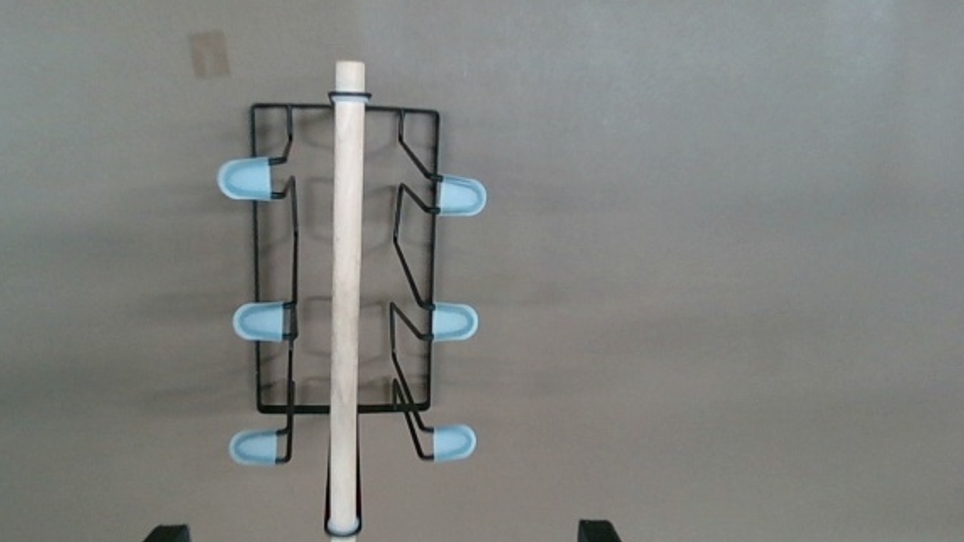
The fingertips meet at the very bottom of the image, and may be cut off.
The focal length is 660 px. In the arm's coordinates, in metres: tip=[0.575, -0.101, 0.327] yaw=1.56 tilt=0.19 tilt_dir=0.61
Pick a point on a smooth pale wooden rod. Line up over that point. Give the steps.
Smooth pale wooden rod: pixel (341, 308)
Where the gripper would land: (364, 264)
Error right in the picture: about -0.013 m
Error up in the picture: about 0.016 m (measured in the arm's xy plane; from this camera angle, the point appears below the landing spot)
Picture right, in the arm's axes = (cos(yaw), sin(yaw)) = (cos(1.56), sin(1.56)) = (0.011, 1.000)
Picture up, in the arm's axes = (-sin(yaw), cos(yaw)) = (-1.000, 0.011)
Move = error right * picture right + error up * picture up = -0.013 * (0.011, 1.000) + 0.016 * (-1.000, 0.011) = (-0.016, -0.013) m
New position = tip + move = (0.575, -0.101) + (-0.016, -0.013) = (0.559, -0.114) m
Distance to move = sqrt((-0.016)^2 + (-0.013)^2) = 0.021 m
Lined up already (within 0.02 m)? 0.021 >= 0.02, so no
